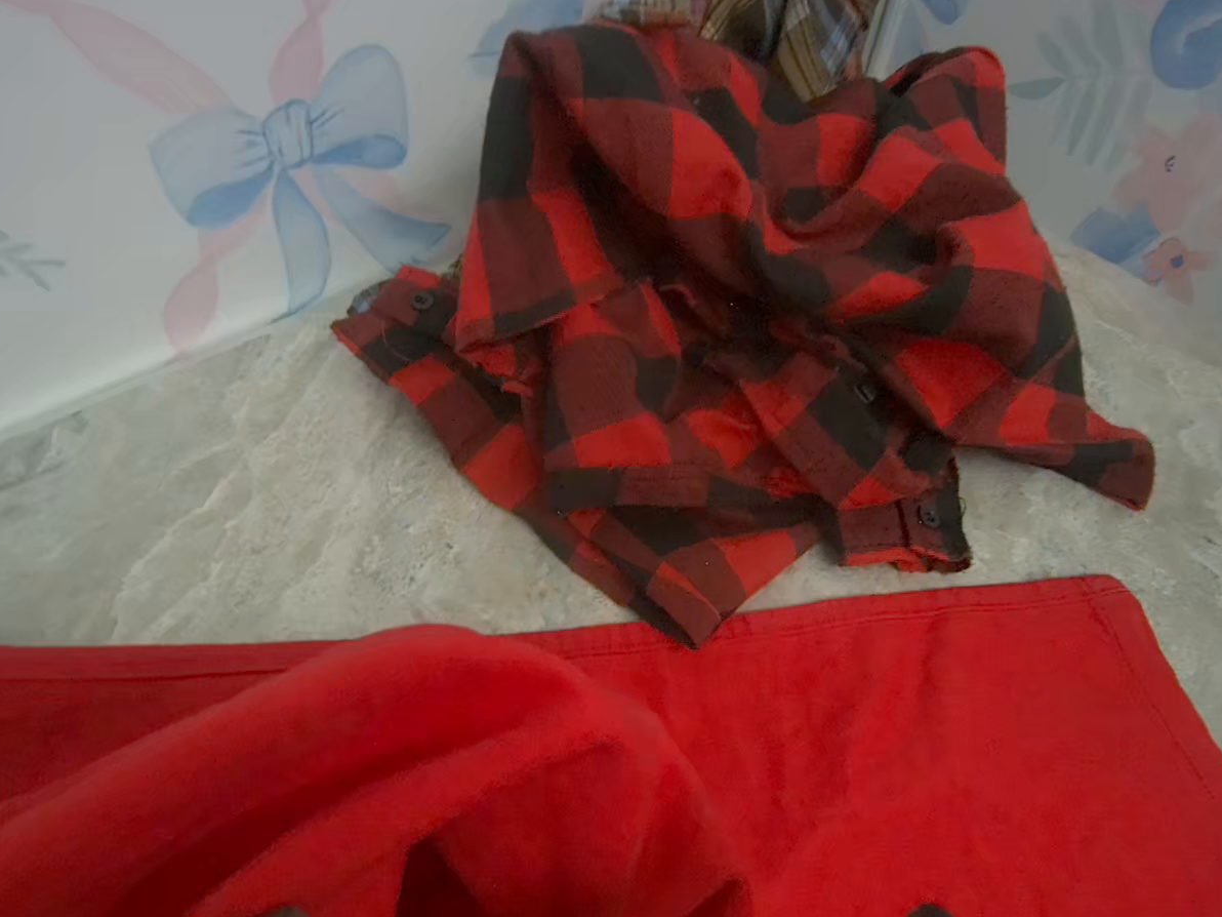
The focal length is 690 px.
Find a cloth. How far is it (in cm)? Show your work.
Location: (757, 298)
Endpoints: (423, 412), (1022, 202)
Size in the image = √((1022 − 423)² + (412 − 202)²) = 635 px
True size ≈ 29.0 cm
Distance from the camera = focal length × true size ÷ size in the image = 690 × 29.0 ÷ 635 = 31.5 cm
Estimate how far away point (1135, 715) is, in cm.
29.5
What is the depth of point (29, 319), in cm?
34.4
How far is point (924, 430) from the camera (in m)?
0.34
